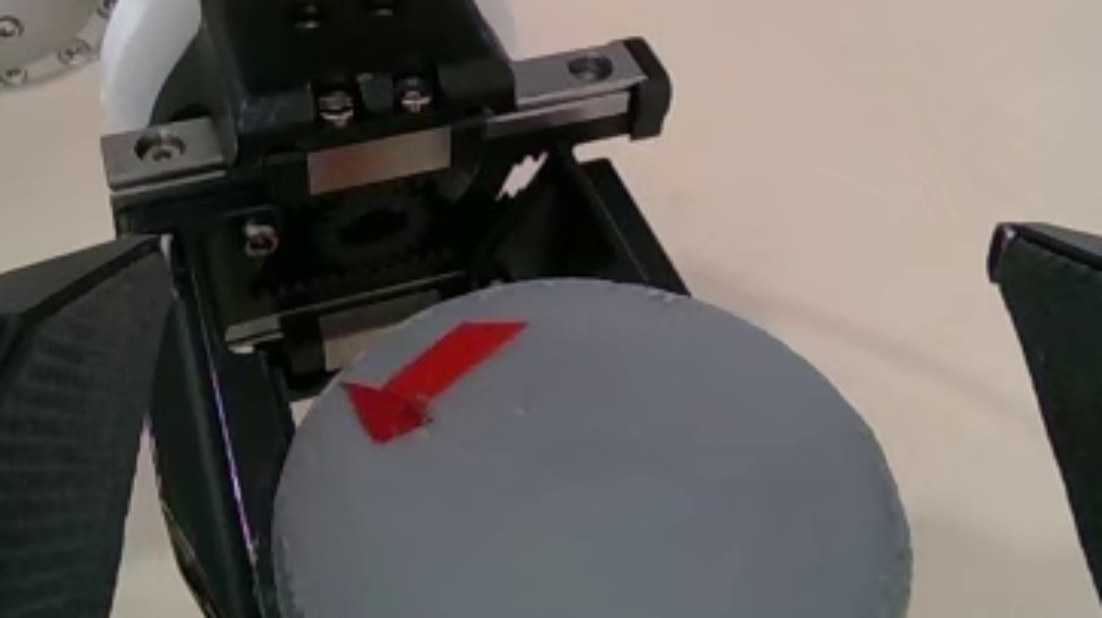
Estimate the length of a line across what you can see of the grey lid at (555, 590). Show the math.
Real size ≈ 4.5 cm
Edge pixels: (275, 590), (908, 590)
Size in the image = 908 - 275 = 633 px
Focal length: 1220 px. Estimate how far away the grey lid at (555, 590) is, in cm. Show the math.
Depth = focal length * real size / size in the image = 1220 * 4.5 / 633 = 8.7 cm
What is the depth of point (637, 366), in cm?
9.9
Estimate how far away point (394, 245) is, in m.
0.171
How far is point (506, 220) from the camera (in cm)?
17.7
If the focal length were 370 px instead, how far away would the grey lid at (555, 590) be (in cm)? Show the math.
Depth = focal length * real size / size in the image = 370 * 4.5 / 633 = 2.6 cm
